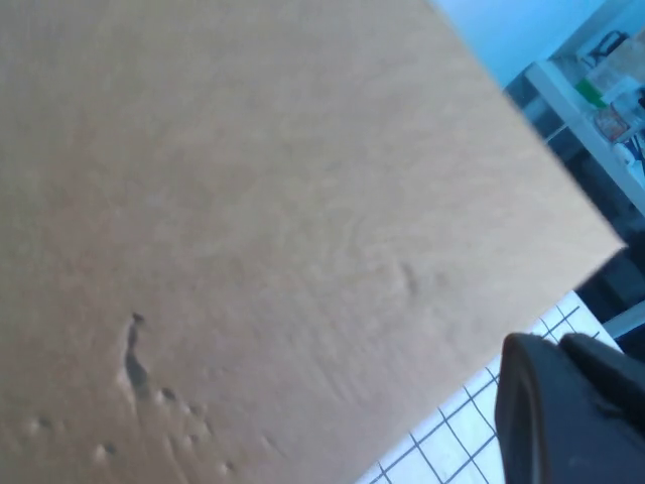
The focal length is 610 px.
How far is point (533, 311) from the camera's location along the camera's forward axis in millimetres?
226

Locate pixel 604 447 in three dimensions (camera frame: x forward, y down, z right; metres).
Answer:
(0.077, 0.025, 0.036)

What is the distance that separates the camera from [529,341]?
0.110 m

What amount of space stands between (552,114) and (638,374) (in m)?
1.260

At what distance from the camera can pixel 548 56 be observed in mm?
1240

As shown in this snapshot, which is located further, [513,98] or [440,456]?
[513,98]

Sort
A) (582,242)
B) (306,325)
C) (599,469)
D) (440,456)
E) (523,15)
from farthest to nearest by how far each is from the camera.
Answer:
(523,15), (440,456), (582,242), (306,325), (599,469)

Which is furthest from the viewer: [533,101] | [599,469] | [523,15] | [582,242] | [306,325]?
[533,101]

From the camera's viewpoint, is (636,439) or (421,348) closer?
(636,439)

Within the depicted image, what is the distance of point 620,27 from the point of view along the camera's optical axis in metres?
1.350

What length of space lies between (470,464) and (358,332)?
1.384ft

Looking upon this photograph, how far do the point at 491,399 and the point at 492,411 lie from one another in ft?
0.041

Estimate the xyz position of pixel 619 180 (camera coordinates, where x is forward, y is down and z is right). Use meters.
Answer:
(1.146, -0.128, 0.563)

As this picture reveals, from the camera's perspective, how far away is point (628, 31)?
4.521 feet

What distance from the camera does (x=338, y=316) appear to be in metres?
0.181

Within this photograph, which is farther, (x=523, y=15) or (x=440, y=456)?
(x=523, y=15)

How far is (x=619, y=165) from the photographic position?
1144 mm

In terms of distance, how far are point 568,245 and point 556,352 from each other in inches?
6.90

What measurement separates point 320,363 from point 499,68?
41.65 inches

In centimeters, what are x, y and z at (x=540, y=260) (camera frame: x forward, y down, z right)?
(24.8, 0.4, 9.1)

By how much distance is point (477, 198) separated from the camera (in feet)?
0.825

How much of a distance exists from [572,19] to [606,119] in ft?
0.657

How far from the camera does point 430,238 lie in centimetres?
22.1
